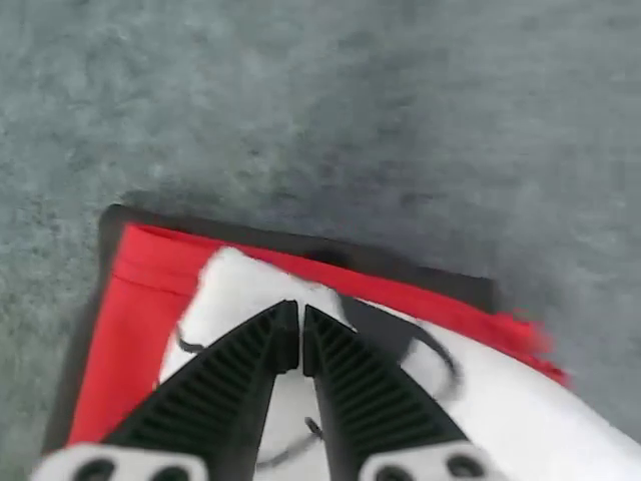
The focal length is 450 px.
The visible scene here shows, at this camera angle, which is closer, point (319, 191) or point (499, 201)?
point (319, 191)

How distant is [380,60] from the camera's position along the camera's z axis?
0.201 m

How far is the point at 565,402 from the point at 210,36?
0.182 meters

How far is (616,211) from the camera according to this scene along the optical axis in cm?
23.2

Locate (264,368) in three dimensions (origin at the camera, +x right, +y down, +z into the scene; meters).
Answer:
(-0.015, 0.030, 0.107)

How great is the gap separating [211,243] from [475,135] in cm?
13.4

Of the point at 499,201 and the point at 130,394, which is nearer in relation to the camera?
the point at 130,394

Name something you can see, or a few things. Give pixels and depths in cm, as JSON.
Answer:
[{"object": "white shirt", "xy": [235, 287], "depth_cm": 13.8}, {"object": "dark shirt", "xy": [112, 222], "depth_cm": 17.0}]

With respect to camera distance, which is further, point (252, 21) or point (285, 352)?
point (252, 21)

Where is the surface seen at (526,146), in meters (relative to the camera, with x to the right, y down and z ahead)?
(0.095, -0.046, 0.220)

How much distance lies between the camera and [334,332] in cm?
11.7

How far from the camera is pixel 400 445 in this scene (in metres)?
0.082

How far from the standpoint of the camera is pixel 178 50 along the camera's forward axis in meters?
0.179

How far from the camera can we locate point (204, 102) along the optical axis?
18.1 cm

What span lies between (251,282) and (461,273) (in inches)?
4.31

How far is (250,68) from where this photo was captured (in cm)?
18.6

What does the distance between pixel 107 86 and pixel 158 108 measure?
20 millimetres

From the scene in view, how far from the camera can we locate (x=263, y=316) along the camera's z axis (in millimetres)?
120
